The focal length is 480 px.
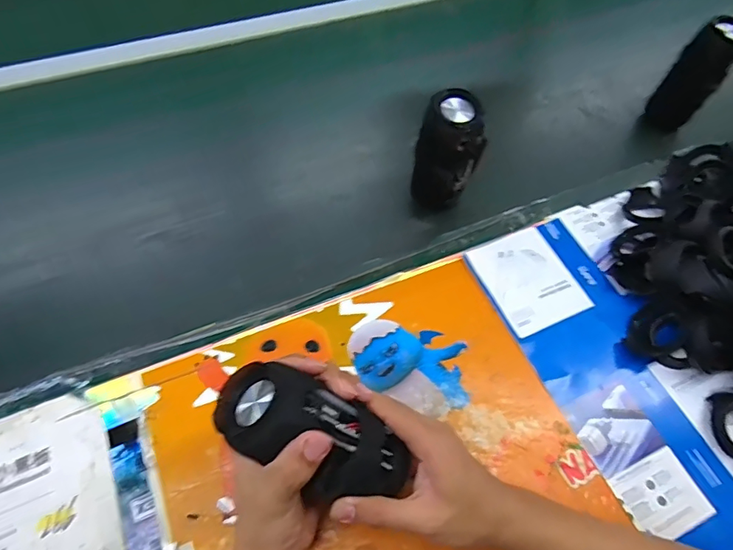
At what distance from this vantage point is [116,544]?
409 mm

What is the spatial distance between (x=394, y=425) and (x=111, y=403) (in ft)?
0.917

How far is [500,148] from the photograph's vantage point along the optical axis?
817 mm

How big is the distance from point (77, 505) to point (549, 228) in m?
0.563

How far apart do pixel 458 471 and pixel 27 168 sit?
2.903 feet

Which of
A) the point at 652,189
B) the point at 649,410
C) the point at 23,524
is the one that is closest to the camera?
the point at 23,524

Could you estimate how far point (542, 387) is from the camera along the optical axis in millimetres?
484

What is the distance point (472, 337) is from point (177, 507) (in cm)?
32.0

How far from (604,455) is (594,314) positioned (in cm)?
15.4

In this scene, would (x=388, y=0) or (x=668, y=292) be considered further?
(x=388, y=0)

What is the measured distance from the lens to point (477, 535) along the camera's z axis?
355 millimetres

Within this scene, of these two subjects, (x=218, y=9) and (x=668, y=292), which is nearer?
(x=668, y=292)

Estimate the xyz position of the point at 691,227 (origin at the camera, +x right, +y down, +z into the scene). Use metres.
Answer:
(0.360, -0.053, 0.520)

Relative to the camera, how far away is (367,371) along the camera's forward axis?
490 mm

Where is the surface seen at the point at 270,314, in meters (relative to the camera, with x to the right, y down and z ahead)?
(-0.104, 0.043, 0.527)

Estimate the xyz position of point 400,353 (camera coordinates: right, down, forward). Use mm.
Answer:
(36, 81, 499)

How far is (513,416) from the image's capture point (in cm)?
47.0

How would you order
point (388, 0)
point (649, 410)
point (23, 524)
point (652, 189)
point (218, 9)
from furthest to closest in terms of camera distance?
1. point (218, 9)
2. point (388, 0)
3. point (652, 189)
4. point (649, 410)
5. point (23, 524)

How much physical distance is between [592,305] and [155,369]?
1.548 ft

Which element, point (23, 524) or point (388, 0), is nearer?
point (23, 524)

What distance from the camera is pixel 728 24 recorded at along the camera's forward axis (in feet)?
2.003

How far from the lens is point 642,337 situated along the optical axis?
500 millimetres

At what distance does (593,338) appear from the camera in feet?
1.701
